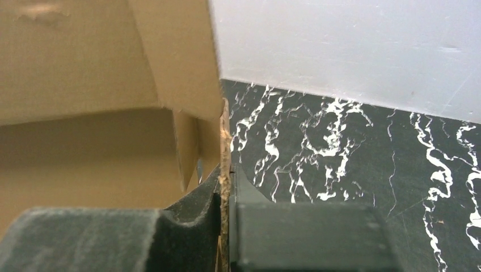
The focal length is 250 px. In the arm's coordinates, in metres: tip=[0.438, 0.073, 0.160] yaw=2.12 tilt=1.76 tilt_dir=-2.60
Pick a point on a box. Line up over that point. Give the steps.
Box: pixel (112, 104)
Where the gripper would land: (241, 271)
Gap right in the image ≈ -0.055 m
Gap up in the image ≈ 0.003 m
Image right, in the arm's axes = (cos(yaw), sin(yaw)) = (cos(2.12), sin(2.12)) = (-0.522, 0.853)
Image up, in the arm's axes = (-sin(yaw), cos(yaw)) = (-0.853, -0.522)
Move = gap right × image right + gap up × image up = -0.055 × (-0.522, 0.853) + 0.003 × (-0.853, -0.522) = (0.026, -0.048) m
Goal = tip + move = (0.438, 0.073) + (0.026, -0.048) = (0.464, 0.025) m
Length of the move = √(0.026² + (-0.048)²) = 0.055 m
Lined up to begin with (within 0.02 m)? 0.055 ≥ 0.02, so no
